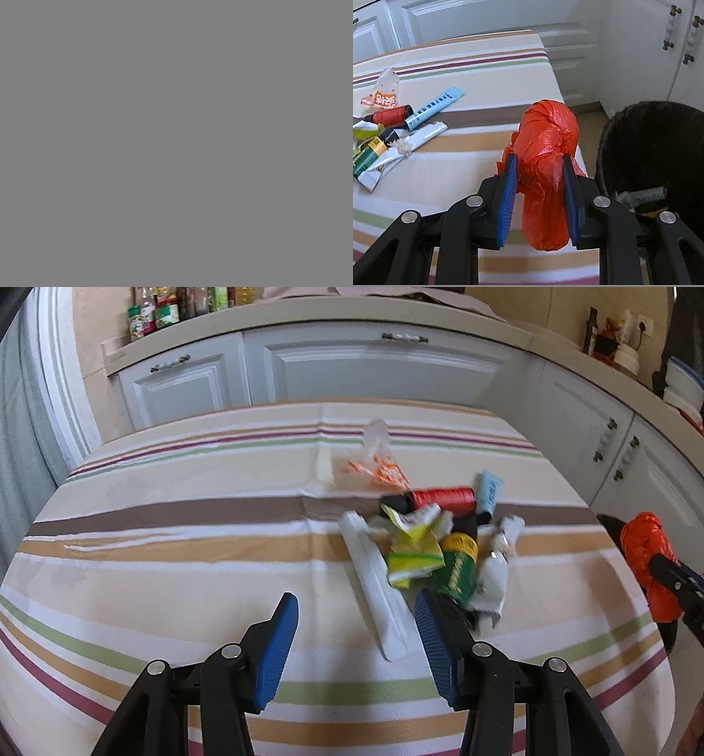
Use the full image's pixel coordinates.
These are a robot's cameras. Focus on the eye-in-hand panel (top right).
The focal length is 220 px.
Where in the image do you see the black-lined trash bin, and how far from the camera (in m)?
(675, 172), 0.362 m

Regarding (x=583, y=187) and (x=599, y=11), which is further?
(x=599, y=11)

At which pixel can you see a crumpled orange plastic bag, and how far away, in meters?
(548, 154), 0.114 meters

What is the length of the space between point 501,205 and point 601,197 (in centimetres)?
3.9

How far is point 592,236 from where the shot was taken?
0.223ft

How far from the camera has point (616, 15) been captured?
0.626 metres

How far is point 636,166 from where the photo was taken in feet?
1.311

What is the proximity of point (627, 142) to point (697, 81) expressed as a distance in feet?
0.799

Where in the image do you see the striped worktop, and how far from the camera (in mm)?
(486, 127), 222 mm

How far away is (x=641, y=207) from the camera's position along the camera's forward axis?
0.385 meters

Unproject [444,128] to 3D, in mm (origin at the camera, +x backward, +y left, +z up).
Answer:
(-221, 89, 13)

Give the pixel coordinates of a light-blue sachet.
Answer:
(435,106)

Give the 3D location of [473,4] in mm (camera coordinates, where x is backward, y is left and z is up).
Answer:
(-596, 191, 446)

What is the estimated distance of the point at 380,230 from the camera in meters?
0.147

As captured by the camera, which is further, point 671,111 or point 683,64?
point 683,64

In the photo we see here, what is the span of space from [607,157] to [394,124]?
11.37 inches

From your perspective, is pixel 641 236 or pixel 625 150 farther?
pixel 625 150

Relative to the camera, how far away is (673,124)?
0.330 meters

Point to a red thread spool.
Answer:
[393, 115]

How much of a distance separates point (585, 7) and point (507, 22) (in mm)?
292

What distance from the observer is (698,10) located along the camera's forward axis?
0.935ft

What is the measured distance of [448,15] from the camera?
610 millimetres

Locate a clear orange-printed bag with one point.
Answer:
[384,93]
